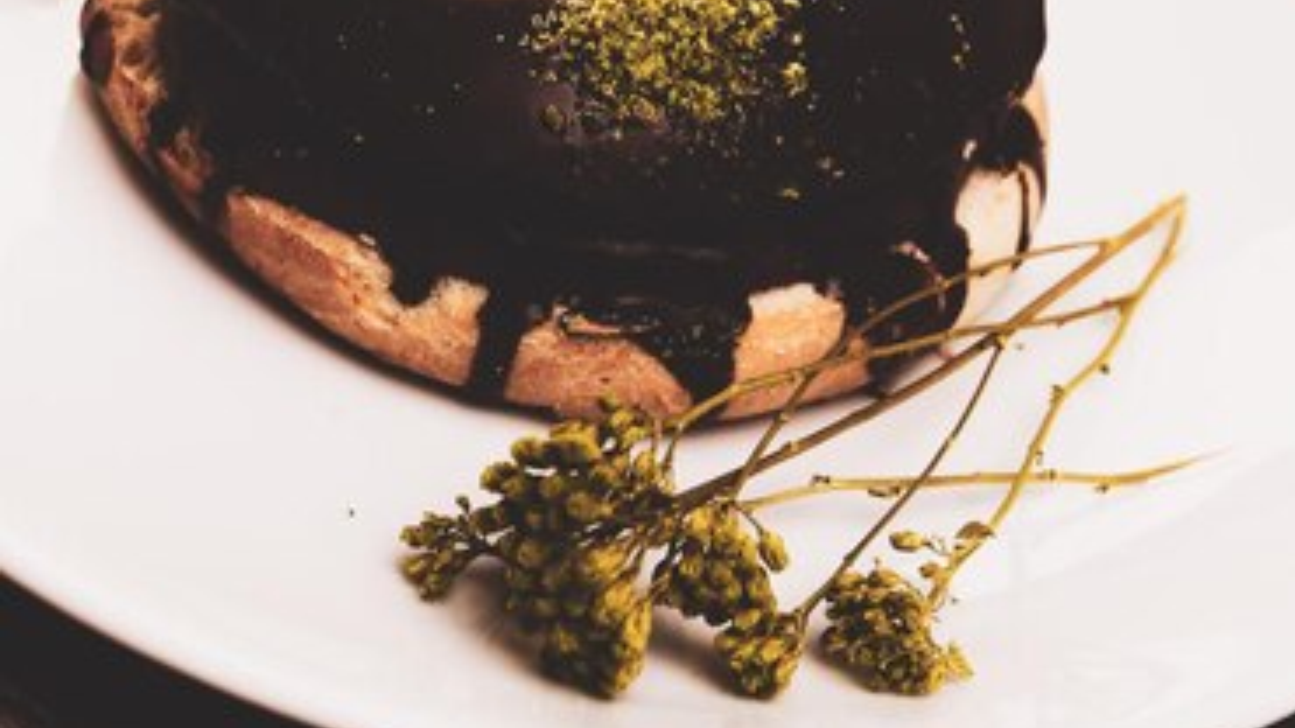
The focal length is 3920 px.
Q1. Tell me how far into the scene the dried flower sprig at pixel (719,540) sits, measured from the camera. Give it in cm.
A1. 35.2cm

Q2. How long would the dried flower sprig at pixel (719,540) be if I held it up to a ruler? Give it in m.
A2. 0.074m

